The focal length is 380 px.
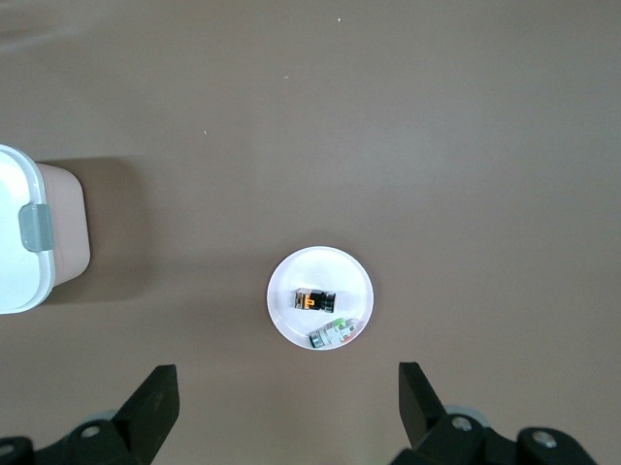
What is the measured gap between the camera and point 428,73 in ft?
2.050

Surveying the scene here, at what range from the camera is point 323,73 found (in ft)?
2.067

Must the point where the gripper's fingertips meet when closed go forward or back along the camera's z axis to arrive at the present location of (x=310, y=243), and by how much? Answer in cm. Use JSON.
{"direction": "forward", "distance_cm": 49.5}

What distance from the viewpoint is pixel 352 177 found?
0.646 m

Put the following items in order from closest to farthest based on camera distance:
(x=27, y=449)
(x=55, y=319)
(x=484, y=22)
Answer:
(x=27, y=449)
(x=484, y=22)
(x=55, y=319)

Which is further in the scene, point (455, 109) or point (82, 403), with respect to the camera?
point (82, 403)

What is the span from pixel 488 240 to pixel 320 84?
1.292 ft

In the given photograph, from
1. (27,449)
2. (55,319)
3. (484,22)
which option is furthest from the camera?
(55,319)

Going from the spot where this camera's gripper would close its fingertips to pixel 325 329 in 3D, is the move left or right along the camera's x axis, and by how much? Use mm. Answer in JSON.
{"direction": "right", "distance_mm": 33}

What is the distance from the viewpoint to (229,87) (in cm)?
63.7

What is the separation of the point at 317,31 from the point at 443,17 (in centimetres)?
21.0

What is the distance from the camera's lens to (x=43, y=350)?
693 mm

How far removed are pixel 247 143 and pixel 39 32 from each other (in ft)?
1.326

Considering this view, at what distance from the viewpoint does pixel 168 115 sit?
645mm

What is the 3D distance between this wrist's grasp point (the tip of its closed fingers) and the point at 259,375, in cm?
56.4

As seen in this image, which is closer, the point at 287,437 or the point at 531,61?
the point at 531,61

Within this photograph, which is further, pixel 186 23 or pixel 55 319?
pixel 55 319

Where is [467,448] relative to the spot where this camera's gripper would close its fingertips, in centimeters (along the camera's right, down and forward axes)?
(5.0, -0.5, -7.0)

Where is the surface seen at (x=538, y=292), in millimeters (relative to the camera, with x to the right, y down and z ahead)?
(396, 102, 655)

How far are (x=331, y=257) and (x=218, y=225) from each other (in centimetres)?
20.5

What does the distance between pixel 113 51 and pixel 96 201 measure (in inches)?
10.19

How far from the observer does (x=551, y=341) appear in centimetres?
66.2

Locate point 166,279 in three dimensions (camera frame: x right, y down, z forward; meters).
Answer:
(-0.262, 0.082, 0.673)

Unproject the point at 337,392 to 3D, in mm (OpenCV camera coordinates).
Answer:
(45, 291, 683)

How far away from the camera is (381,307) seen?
66.6cm

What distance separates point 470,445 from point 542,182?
0.662m

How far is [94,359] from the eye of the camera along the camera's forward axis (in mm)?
691
